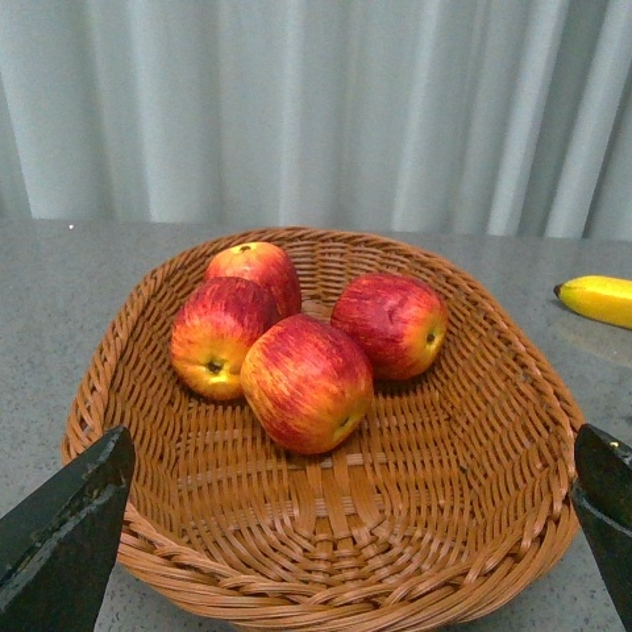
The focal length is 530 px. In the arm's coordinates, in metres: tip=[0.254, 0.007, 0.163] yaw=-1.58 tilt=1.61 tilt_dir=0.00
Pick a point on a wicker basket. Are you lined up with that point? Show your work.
Wicker basket: at (418, 527)
Going straight down, the gripper lands: below the image
Gap right in the image: about 0.052 m
Gap up in the image: about 0.095 m
Image right, in the arm's axes = (cos(yaw), sin(yaw)) = (cos(-1.58), sin(-1.58)) = (-0.009, -1.000)
Image up, in the arm's axes = (-sin(yaw), cos(yaw)) = (1.000, -0.009)
Move = gap right * image right + gap up * image up = 0.052 * (-0.009, -1.000) + 0.095 * (1.000, -0.009) = (0.095, -0.053) m
Target = tip + move = (0.254, 0.007) + (0.095, -0.053) = (0.349, -0.046) m
Length of the move = sqrt(0.095^2 + (-0.053)^2) = 0.109 m
Lined up (within 0.02 m)? 0.109 >= 0.02, so no
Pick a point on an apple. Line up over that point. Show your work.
Apple: at (306, 375)
Going straight down, the gripper lands: below the image
Gap right in the image: about -0.002 m
Gap up in the image: about 0.137 m
Image right, in the arm's axes = (cos(yaw), sin(yaw)) = (cos(-1.58), sin(-1.58)) = (-0.009, -1.000)
Image up, in the arm's axes = (-sin(yaw), cos(yaw)) = (1.000, -0.009)
Move = gap right * image right + gap up * image up = -0.002 * (-0.009, -1.000) + 0.137 * (1.000, -0.009) = (0.137, 0.001) m
Target = tip + move = (0.254, 0.007) + (0.137, 0.001) = (0.391, 0.008) m
Length of the move = sqrt(0.137^2 + 0.001^2) = 0.137 m
Lined up before the move (within 0.02 m)? 0.137 >= 0.02, so no
